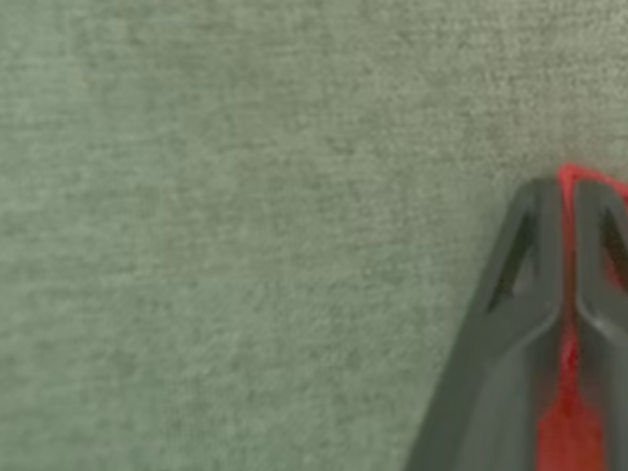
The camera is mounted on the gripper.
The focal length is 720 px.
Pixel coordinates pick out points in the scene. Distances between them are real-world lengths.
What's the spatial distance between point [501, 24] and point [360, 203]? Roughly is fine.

around 3 centimeters

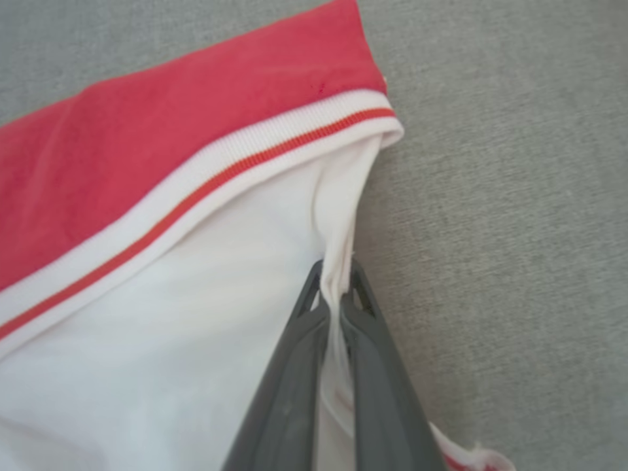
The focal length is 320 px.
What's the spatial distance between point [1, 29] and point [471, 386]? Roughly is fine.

around 26 centimeters

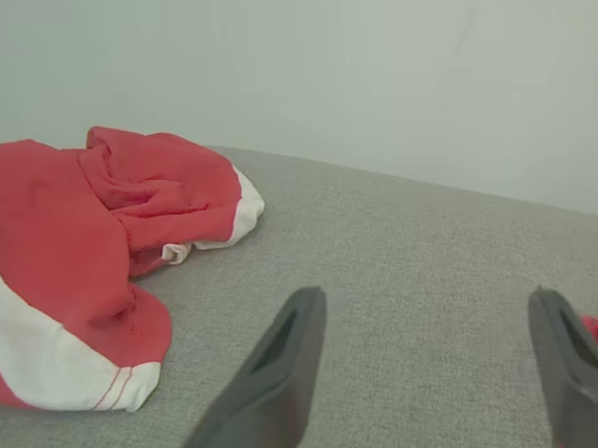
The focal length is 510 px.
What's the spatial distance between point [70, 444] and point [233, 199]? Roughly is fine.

around 20 centimeters

